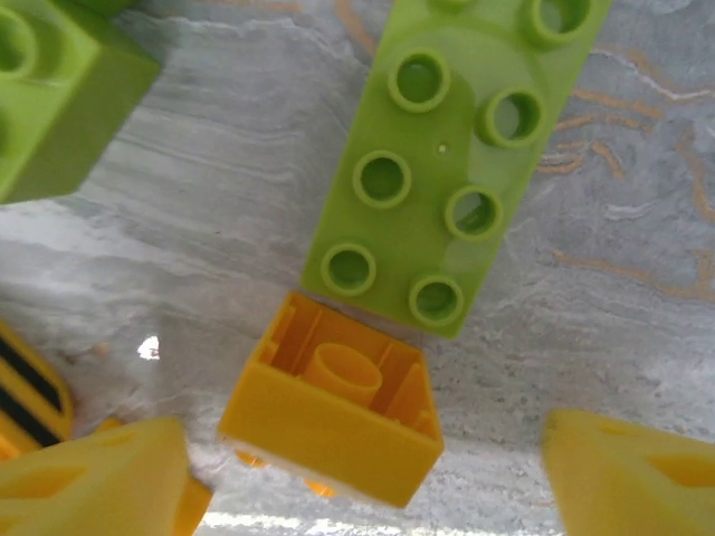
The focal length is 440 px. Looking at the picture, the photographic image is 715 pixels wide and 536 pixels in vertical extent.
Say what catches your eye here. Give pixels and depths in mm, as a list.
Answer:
- green six-stud brick [447,190]: 75 mm
- upturned orange brick [325,419]: 65 mm

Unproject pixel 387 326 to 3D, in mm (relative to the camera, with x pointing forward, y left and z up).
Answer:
(92, -6, -12)

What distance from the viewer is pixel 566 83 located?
0.070m

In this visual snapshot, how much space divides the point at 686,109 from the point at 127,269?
4.42 inches

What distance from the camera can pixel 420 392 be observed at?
0.078 m

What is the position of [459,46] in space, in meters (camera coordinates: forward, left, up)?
(0.069, -0.016, 0.035)

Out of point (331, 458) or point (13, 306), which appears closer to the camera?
point (331, 458)

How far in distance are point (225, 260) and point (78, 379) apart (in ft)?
0.151

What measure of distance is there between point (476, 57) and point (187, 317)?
0.075 meters

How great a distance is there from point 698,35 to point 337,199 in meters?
0.069

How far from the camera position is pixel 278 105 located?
0.265 feet

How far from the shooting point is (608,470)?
0.231 feet

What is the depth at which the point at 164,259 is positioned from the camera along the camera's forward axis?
9.0cm

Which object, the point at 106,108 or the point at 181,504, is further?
the point at 181,504

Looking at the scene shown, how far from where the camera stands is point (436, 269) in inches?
3.12

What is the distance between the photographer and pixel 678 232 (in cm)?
8.5

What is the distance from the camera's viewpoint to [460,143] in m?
0.073
